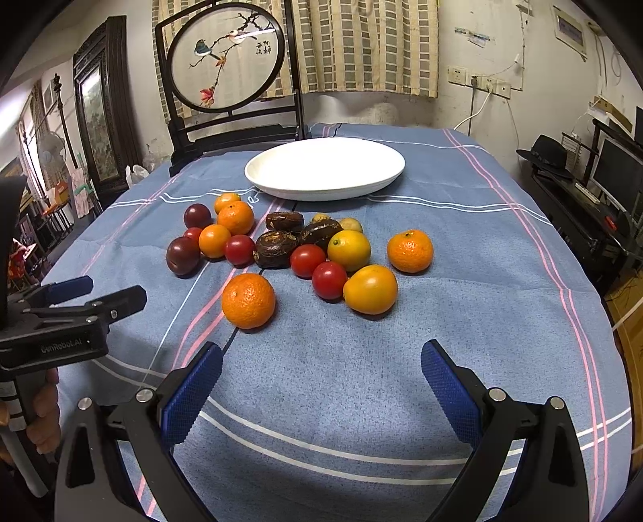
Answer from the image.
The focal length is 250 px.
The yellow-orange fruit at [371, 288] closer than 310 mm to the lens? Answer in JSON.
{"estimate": true}

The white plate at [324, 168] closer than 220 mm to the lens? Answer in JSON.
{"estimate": false}

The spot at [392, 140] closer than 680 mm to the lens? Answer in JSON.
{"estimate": true}

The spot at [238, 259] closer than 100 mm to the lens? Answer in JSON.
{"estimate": false}

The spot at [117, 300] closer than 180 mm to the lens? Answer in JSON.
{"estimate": true}

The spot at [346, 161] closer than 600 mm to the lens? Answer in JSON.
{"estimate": true}

